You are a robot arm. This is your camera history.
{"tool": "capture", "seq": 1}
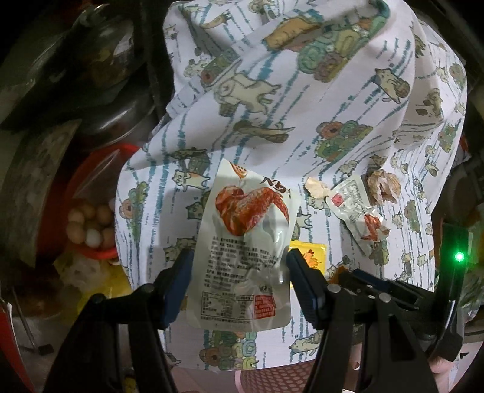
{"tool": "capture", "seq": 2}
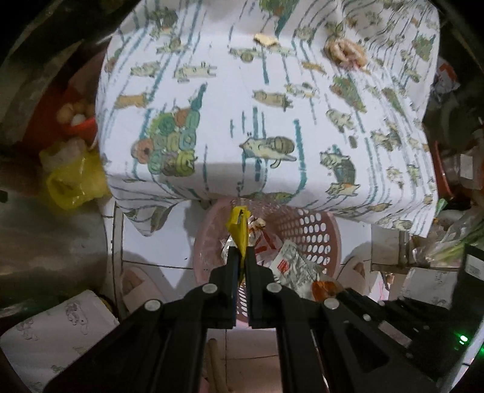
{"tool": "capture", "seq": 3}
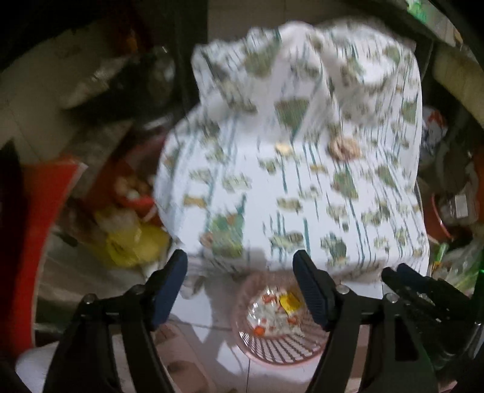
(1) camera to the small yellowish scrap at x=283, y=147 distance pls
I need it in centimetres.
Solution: Depth: 38.3 cm.
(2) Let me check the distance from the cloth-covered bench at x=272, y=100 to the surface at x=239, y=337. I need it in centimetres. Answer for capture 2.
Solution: I get 56.2 cm.
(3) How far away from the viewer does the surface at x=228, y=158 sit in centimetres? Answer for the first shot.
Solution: It's roughly 19.0 cm from the lens.
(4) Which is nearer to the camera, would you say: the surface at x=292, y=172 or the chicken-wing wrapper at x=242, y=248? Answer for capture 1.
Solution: Pretty sure it's the chicken-wing wrapper at x=242, y=248.
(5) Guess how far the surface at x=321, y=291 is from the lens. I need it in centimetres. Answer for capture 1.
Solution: 7.1 cm, roughly.
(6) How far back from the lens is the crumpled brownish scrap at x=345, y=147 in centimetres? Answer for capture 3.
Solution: I'd estimate 33.3 cm.
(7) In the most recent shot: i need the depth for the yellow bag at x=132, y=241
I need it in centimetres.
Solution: I'd estimate 37.9 cm.
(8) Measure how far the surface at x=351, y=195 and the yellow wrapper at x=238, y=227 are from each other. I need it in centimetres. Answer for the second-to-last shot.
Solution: Somewhere around 14.5 cm.
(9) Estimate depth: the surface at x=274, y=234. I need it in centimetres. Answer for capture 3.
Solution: Somewhere near 27.4 cm.
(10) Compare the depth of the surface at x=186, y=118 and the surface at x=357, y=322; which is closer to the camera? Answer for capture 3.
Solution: The surface at x=357, y=322 is closer to the camera.
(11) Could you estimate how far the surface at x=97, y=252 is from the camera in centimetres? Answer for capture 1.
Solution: Close to 24.9 cm.
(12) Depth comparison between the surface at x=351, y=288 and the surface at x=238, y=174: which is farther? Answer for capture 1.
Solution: I'd go with the surface at x=351, y=288.
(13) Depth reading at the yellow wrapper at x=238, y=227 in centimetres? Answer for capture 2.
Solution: The yellow wrapper at x=238, y=227 sits about 11.1 cm away.
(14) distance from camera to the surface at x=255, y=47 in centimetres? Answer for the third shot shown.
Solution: That's 22.3 cm.
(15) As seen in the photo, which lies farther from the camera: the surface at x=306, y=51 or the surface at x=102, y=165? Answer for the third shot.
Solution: The surface at x=102, y=165 is deeper.
